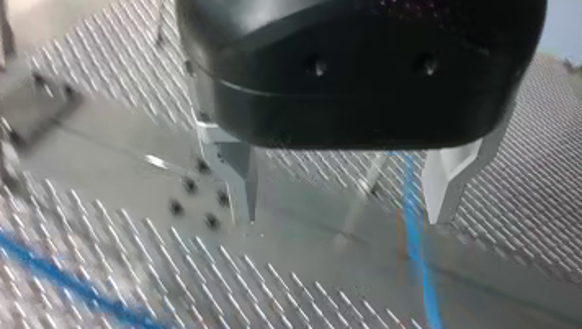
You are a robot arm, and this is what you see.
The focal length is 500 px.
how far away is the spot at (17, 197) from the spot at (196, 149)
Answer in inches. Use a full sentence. From the spot at (196, 149) to the spot at (17, 197) it is 6.1 inches.
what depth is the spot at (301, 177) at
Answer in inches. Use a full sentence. Seen from the camera, the spot at (301, 177) lies at a depth of 19.2 inches.
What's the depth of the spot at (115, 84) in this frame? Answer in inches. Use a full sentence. The spot at (115, 84) has a depth from the camera of 20.3 inches.
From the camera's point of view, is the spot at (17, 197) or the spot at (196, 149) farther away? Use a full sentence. In terms of distance to the camera, between the spot at (196, 149) and the spot at (17, 197) the larger belongs to the spot at (196, 149).
